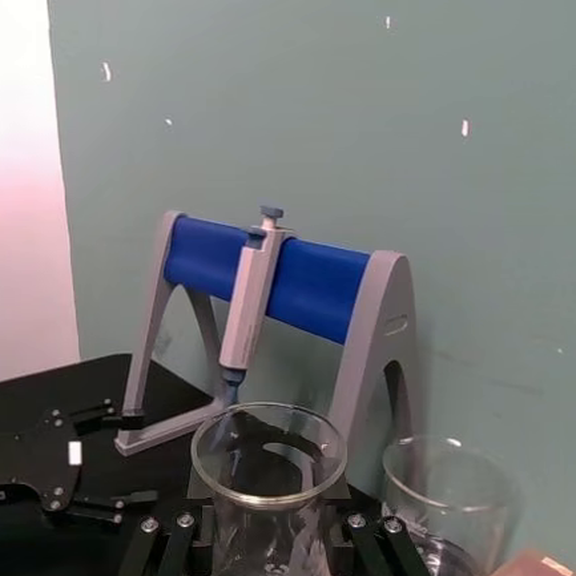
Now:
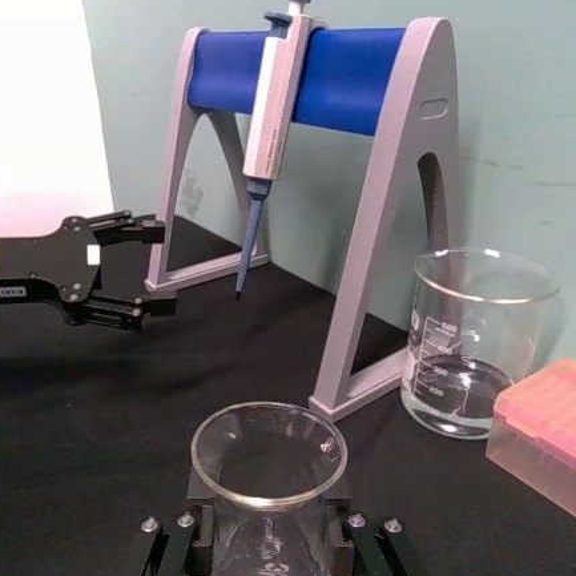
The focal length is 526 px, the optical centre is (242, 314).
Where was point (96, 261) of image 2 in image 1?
[77, 460]
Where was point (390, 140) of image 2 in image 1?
[358, 354]
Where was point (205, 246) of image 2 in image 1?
[174, 396]
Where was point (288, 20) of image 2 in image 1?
[262, 235]
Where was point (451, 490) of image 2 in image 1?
out of view
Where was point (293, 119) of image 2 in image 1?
[267, 313]
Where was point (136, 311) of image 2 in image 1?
[117, 517]
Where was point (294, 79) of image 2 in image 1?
[268, 282]
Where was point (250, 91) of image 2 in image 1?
[226, 282]
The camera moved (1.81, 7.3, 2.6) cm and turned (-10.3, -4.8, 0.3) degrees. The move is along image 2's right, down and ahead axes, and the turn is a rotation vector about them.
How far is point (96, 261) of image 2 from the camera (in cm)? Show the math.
Match in image 1: (77, 460)
Lens distortion: small
With the camera's turn undone = (77, 460) rotated by (10.3, 4.8, -0.3) degrees = (129, 361)
Parallax in y = 361 - 261 = 100 px
Pixels from centre = 361 - 314 = 47 px
Depth = (focal length * move down - pixels from centre * move ahead) / parallax = (526 * 7.3 - 47 * 2.6) / 100 = (3839.8 - 122.2) / 100 = 3717.6 / 100 = 37.2 cm
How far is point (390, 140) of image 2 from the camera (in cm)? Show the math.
Match in image 1: (358, 354)
Lens distortion: small
With the camera's turn undone = (358, 354) rotated by (10.3, 4.8, -0.3) degrees = (406, 258)
Parallax in y = 258 - 140 = 118 px
Pixels from centre = 258 - 314 = -56 px
Depth = (focal length * move down - pixels from centre * move ahead) / parallax = (526 * 7.3 - (-56) * 2.6) / 118 = (3839.8 - (-145.6)) / 118 = 3985.4 / 118 = 33.8 cm
